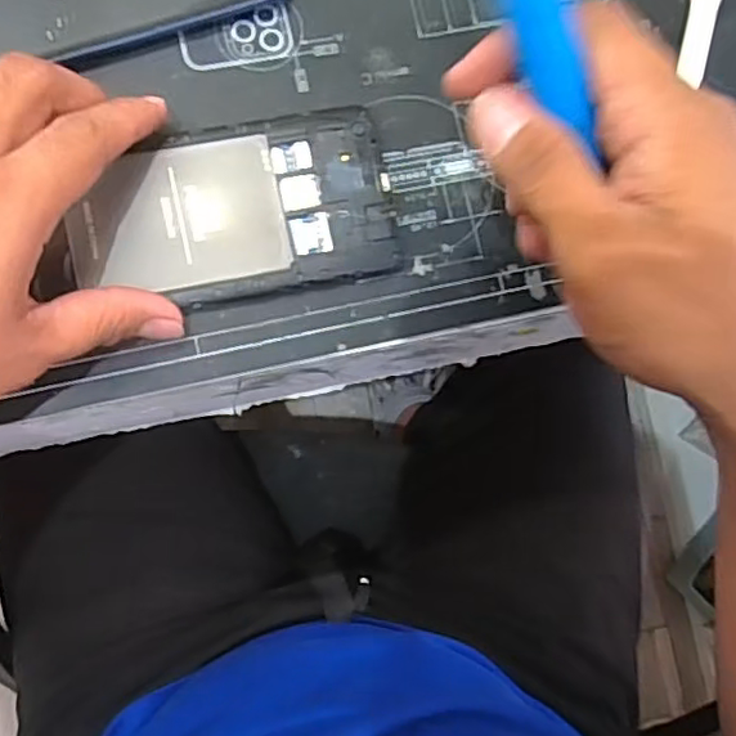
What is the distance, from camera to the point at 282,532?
598mm

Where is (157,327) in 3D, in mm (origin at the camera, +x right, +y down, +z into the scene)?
(-81, -14, 278)

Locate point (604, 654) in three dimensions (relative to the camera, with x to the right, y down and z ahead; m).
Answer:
(0.150, 0.187, 0.481)

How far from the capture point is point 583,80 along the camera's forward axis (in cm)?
23.5

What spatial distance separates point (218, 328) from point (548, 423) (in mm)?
273

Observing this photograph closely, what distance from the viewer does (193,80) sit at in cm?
31.0

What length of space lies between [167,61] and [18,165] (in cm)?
10.6

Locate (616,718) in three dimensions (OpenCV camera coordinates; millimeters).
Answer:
(154, 222, 464)

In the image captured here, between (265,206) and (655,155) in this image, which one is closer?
(655,155)

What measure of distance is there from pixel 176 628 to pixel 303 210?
0.916 feet

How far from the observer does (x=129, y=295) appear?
268 mm

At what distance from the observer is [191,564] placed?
468 mm

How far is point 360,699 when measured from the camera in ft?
1.085

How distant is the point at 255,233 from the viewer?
29.8cm

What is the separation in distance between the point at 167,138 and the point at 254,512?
34.4cm

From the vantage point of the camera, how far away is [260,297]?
0.303 meters

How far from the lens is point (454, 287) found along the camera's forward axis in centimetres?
31.9

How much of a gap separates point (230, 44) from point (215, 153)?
5.2 cm

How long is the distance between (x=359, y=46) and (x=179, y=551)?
31.3cm
